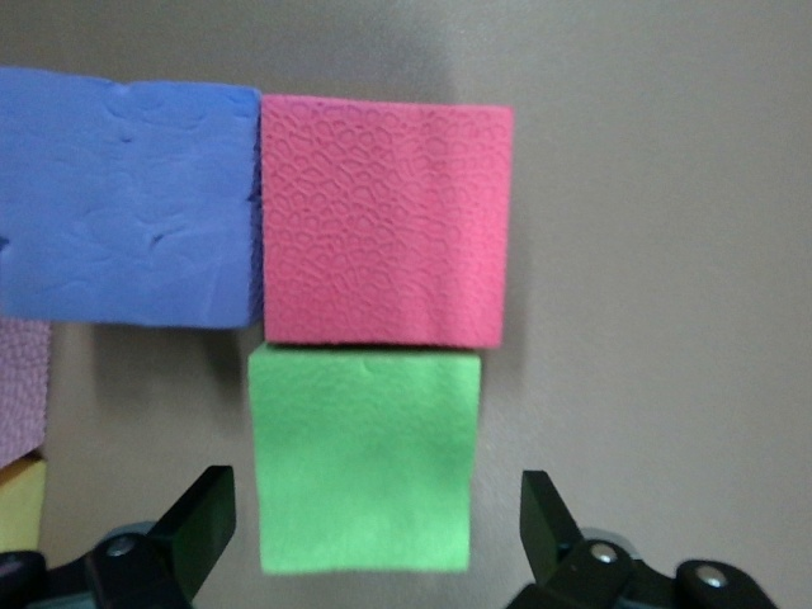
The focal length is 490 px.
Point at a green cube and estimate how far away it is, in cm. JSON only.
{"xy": [364, 461], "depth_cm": 13.3}
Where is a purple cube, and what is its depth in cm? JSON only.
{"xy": [20, 386], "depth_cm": 16.3}
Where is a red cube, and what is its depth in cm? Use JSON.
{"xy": [387, 227], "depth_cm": 11.9}
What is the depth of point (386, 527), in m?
0.137
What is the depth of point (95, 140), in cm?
11.1
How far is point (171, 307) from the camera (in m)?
0.118
